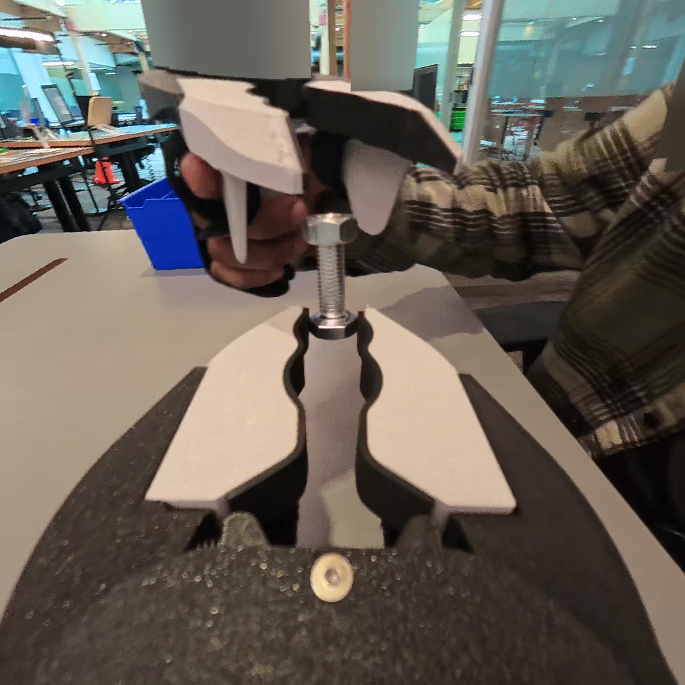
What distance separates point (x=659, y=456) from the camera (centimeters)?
approximately 27.5 centimeters
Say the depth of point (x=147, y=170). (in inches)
approximately 175.5 inches
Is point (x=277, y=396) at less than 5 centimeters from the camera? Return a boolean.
false
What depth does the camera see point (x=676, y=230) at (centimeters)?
approximately 25.0 centimeters
